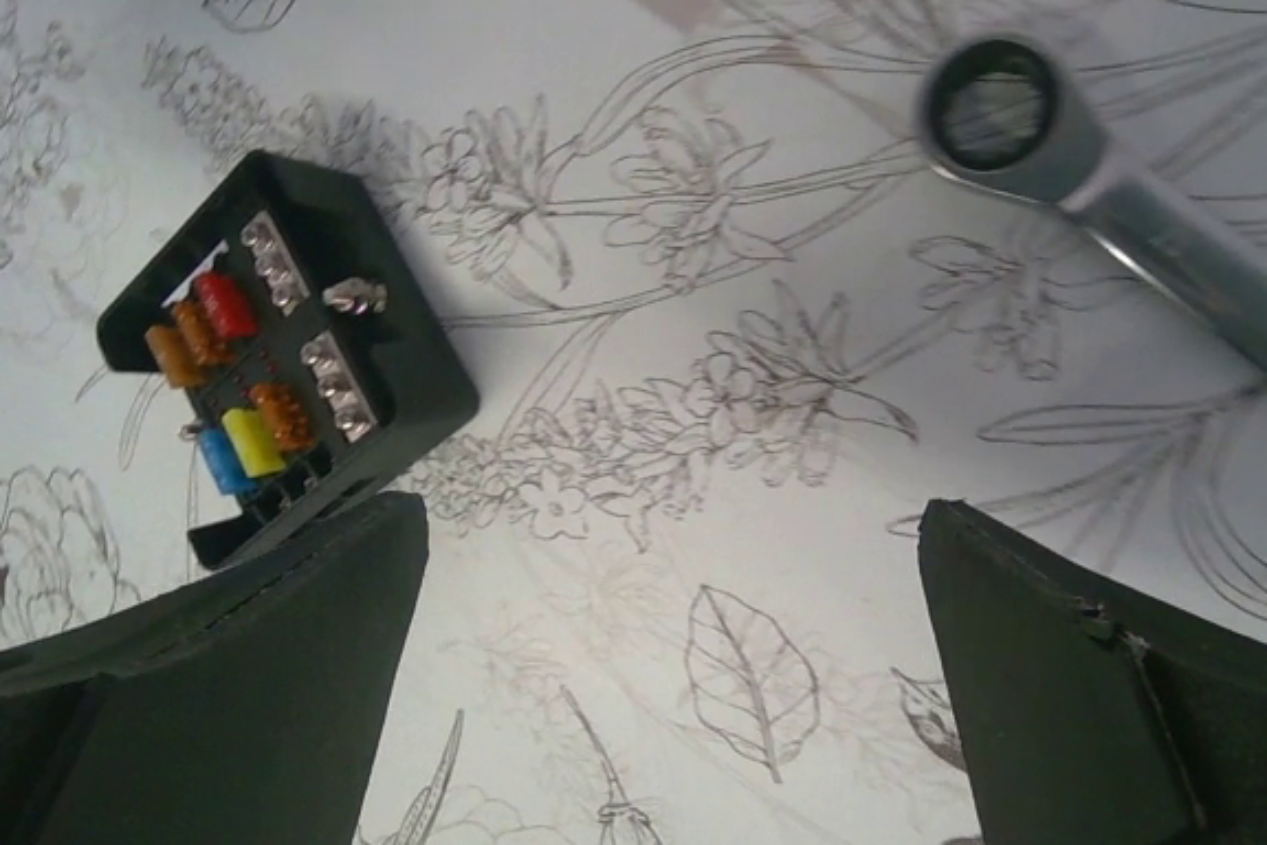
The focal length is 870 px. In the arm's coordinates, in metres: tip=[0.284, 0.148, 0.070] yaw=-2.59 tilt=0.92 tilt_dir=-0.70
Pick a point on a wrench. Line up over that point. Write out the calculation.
Wrench: at (1164, 232)
Going straight down, the gripper lands at: (765, 481)
Gap right in the image ≈ 0.084 m
Gap up in the image ≈ 0.053 m
Image right, in the arm's axes = (cos(yaw), sin(yaw)) = (cos(-2.59), sin(-2.59)) = (-0.852, -0.524)
Image up, in the arm's axes = (-sin(yaw), cos(yaw)) = (0.524, -0.852)
Move = gap right × image right + gap up × image up = 0.084 × (-0.852, -0.524) + 0.053 × (0.524, -0.852) = (-0.044, -0.089) m
Target = tip + move = (0.284, 0.148) + (-0.044, -0.089) = (0.240, 0.059) m
Length of the move = √((-0.044)² + (-0.089)²) = 0.099 m
Lined up to begin with (within 0.02 m)? 0.099 ≥ 0.02, so no
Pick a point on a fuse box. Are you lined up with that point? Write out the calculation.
Fuse box: at (278, 353)
Going straight down, the gripper lands at: (765, 481)
Gap right in the image ≈ -0.131 m
Gap up in the image ≈ 0.033 m
Image right, in the arm's axes = (cos(yaw), sin(yaw)) = (cos(-2.59), sin(-2.59)) = (-0.852, -0.524)
Image up, in the arm's axes = (-sin(yaw), cos(yaw)) = (0.524, -0.852)
Move = gap right × image right + gap up × image up = -0.131 × (-0.852, -0.524) + 0.033 × (0.524, -0.852) = (0.129, 0.041) m
Target = tip + move = (0.284, 0.148) + (0.129, 0.041) = (0.413, 0.189) m
Length of the move = √(0.129² + 0.041²) = 0.135 m
Lined up (within 0.02 m)? 0.135 ≥ 0.02, so no
